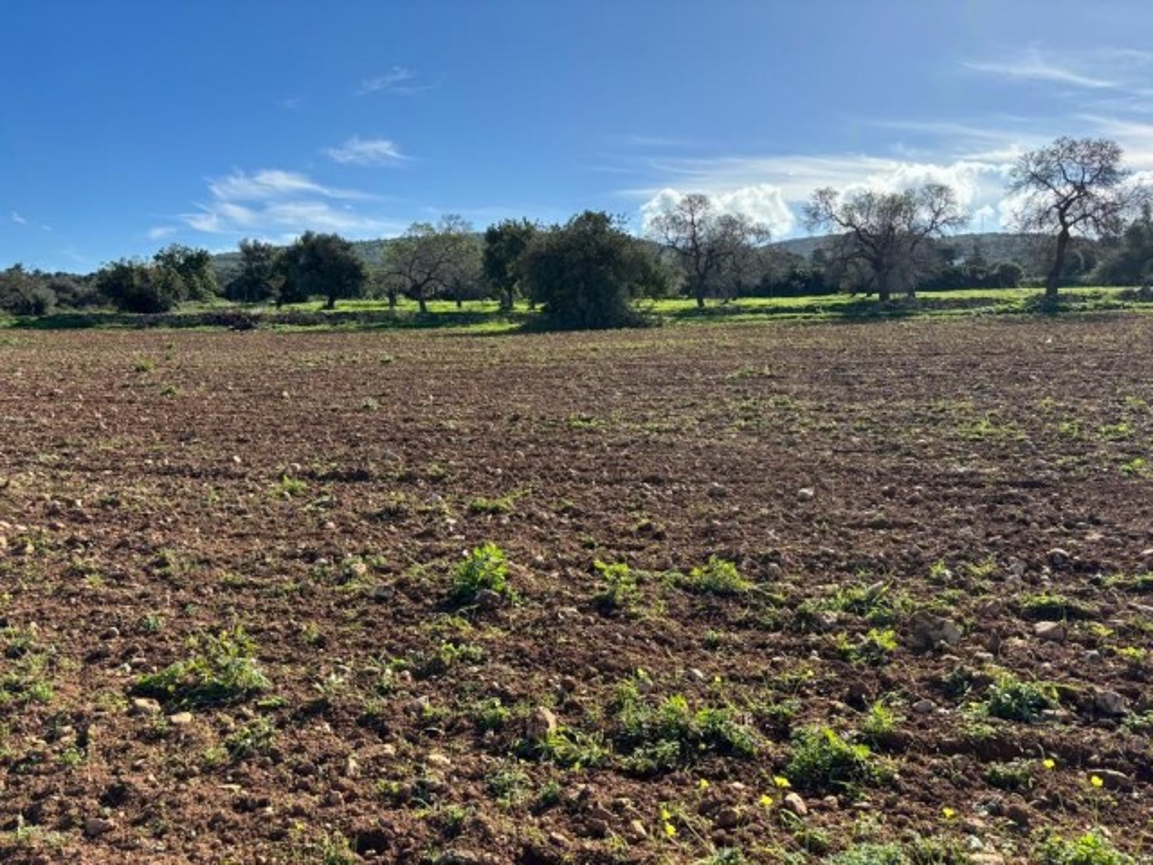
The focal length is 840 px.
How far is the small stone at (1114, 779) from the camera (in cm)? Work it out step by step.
Edge pixels: (1089, 776), (1131, 778)
True span ≈ 21.2 cm
Span in the image = √((1131 - 1089)² + (778 - 776)²) = 42 px
Depth = focal length · true span / span in the image = 840 · 21.2 / 42 = 424.0 cm
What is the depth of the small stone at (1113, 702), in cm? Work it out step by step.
Edge pixels: (1094, 704), (1128, 704)
True span ≈ 19.5 cm
Span in the image = 1128 - 1094 = 34 px
Depth = focal length · true span / span in the image = 840 · 19.5 / 34 = 481.8 cm
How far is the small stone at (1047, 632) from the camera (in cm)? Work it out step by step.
Edge pixels: (1033, 630), (1066, 632)
True span ≈ 22.9 cm
Span in the image = √((1066 - 1033)² + (632 - 630)²) = 33 px
Depth = focal length · true span / span in the image = 840 · 22.9 / 33 = 582.9 cm
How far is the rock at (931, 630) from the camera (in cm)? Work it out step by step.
Edge pixels: (906, 630), (962, 630)
True span ≈ 37.5 cm
Span in the image = 962 - 906 = 56 px
Depth = focal length · true span / span in the image = 840 · 37.5 / 56 = 562.5 cm
